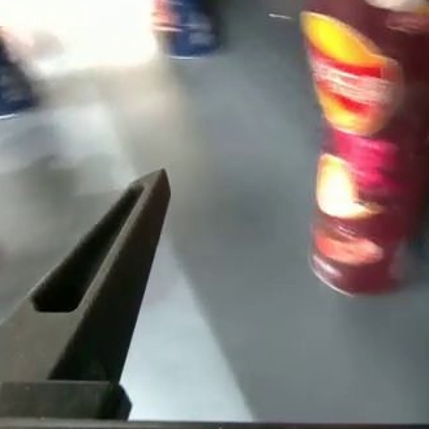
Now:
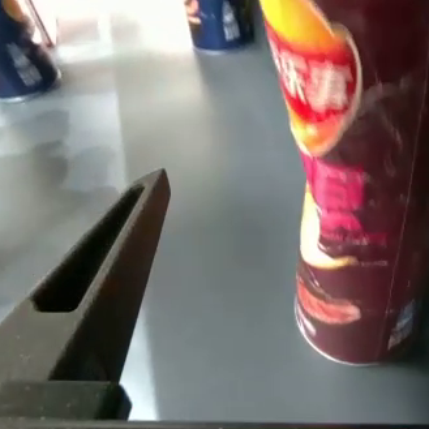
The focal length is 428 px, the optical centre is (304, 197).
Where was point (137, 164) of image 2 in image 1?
[141, 166]
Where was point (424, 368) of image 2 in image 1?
[417, 293]
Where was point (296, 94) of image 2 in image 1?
[342, 94]
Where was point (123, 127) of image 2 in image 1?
[118, 134]
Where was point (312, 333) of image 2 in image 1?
[331, 277]
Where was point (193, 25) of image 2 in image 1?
[162, 34]
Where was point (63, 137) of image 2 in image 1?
[60, 149]
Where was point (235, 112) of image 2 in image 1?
[218, 111]
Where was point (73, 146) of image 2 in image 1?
[73, 156]
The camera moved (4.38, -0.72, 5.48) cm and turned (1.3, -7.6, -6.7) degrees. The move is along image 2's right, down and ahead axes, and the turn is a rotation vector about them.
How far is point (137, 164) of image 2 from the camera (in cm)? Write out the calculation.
In image 1: (141, 166)
Lens distortion: small
Without the rotation = (141, 166) rotated by (-1.3, 7.6, 6.7) degrees = (207, 162)
Parallax in x = 207 - 137 = 70 px
Pixels from centre = 207 - 304 = -97 px
Depth = (focal length * move right - pixels from centre * move ahead) / parallax = (428 * 4.38 - (-97) * 5.48) / 70 = (1874.64 - (-531.56)) / 70 = 2406.2 / 70 = 34.4 cm
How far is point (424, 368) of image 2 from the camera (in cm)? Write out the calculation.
In image 1: (417, 293)
Lens distortion: small
Without the rotation = (417, 293) rotated by (-1.3, 7.6, 6.7) degrees = (468, 324)
Parallax in x = 468 - 424 = 44 px
Pixels from centre = 468 - 304 = 164 px
Depth = (focal length * move right - pixels from centre * move ahead) / parallax = (428 * 4.38 - 164 * 5.48) / 44 = (1874.64 - 898.72) / 44 = 975.92 / 44 = 22.2 cm
